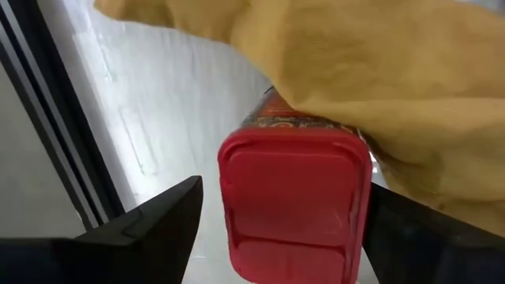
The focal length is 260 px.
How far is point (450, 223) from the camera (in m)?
0.065
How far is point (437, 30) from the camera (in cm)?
10.3
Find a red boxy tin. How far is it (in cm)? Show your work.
Location: (295, 165)
Edges: (221, 186), (369, 186)
Size in the image = 369 - 221 = 148 px
Real size ≈ 4.4 cm
Distance from the camera = focal length × real size / size in the image = 260 × 4.4 / 148 = 7.7 cm
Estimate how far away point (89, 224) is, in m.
0.208
